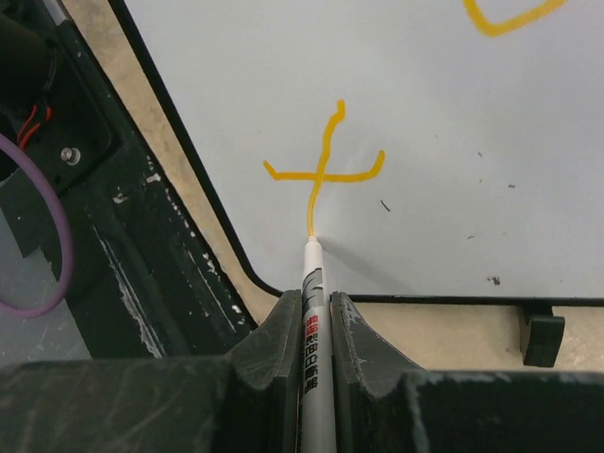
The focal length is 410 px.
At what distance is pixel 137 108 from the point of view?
0.308 m

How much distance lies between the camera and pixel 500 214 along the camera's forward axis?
15.8cm

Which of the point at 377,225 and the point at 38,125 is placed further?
the point at 38,125

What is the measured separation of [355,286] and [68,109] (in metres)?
0.260

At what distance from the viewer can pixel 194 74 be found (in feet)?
0.494

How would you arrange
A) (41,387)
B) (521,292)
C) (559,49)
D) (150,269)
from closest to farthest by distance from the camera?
(41,387) → (559,49) → (521,292) → (150,269)

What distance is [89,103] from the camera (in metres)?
0.311

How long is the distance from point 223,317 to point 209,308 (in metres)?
0.011

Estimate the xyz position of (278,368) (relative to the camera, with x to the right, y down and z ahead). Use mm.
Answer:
(-4, 26, 76)

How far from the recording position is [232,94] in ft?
0.501

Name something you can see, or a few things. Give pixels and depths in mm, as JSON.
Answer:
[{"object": "white pen", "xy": [314, 283], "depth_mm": 142}]

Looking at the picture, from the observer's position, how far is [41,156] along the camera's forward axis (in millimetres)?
321

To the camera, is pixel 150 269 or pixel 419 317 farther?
pixel 150 269

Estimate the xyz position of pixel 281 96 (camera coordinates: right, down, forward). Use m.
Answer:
(-0.007, -0.047, 0.149)

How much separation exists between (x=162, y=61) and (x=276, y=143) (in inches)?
1.96

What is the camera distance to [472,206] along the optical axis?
0.523ft

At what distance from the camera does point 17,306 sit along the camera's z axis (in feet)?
1.041

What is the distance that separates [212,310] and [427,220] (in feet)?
0.497
